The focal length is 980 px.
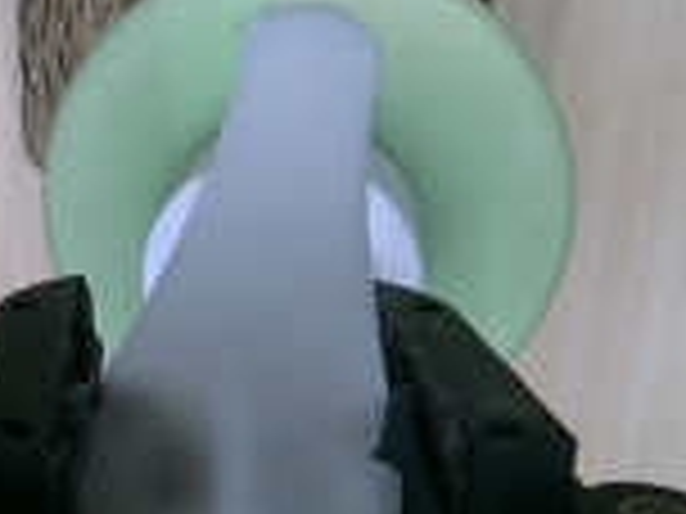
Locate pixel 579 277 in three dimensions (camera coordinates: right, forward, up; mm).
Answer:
(93, 430, -9)

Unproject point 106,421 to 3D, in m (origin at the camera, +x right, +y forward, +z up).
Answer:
(-0.023, 0.091, -0.016)

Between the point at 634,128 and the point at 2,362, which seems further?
the point at 634,128

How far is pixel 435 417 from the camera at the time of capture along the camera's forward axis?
0.089m

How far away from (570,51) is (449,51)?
0.793 feet

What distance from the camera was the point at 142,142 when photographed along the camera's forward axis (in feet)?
0.556

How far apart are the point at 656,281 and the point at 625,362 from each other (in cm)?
3.7

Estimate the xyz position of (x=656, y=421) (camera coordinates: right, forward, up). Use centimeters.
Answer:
(13.0, 45.0, -7.1)

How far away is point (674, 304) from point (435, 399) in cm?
36.4

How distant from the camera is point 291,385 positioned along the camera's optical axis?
0.305 ft

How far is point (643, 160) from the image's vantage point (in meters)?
0.413

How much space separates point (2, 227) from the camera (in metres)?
0.437

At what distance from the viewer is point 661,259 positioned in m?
0.426

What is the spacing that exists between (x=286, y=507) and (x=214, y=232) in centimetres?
3.2

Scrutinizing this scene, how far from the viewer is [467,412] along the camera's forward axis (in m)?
0.086

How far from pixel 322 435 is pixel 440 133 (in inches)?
3.65

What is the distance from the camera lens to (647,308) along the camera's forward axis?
433 mm

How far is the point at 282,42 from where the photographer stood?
14.2 centimetres

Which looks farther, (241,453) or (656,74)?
(656,74)

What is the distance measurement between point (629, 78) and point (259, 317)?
33.3 cm
